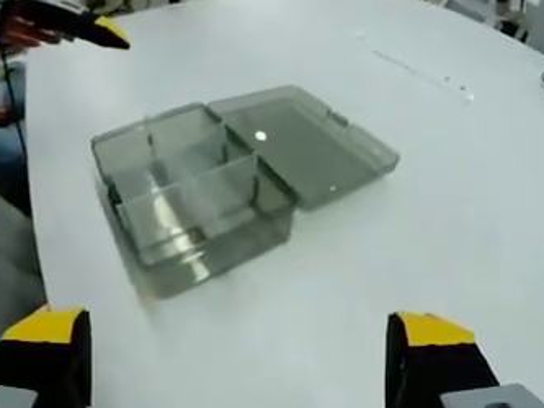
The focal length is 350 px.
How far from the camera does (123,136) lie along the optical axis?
0.291m

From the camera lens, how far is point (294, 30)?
2.028 feet

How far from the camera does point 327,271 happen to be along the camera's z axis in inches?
9.84

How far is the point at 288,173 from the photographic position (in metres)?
0.285

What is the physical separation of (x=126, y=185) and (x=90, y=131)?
15.1cm

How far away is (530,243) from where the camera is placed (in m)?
0.263

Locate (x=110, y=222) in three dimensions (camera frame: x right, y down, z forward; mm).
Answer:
(-136, 19, 272)

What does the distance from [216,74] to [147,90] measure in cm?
10.2

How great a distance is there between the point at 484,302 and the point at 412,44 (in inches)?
21.91

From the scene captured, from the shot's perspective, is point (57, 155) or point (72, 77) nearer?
point (57, 155)

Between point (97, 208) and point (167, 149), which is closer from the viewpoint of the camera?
point (97, 208)

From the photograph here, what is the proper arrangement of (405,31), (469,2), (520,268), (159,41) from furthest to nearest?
(469,2) → (405,31) → (159,41) → (520,268)

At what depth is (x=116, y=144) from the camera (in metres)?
0.290

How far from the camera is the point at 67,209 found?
278 millimetres

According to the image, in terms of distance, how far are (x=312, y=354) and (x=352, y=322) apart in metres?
0.036

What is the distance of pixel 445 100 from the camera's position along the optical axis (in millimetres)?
442

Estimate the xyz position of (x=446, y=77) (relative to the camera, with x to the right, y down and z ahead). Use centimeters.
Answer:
(29.9, -20.1, 50.0)

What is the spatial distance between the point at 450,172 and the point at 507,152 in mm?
115

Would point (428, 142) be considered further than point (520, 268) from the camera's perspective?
Yes

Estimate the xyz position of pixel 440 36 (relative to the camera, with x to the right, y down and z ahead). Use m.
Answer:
(0.402, -0.372, 0.667)

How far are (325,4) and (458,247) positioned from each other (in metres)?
0.774

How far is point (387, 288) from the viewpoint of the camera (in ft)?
0.787

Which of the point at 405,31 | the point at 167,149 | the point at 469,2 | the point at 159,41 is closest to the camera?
the point at 167,149
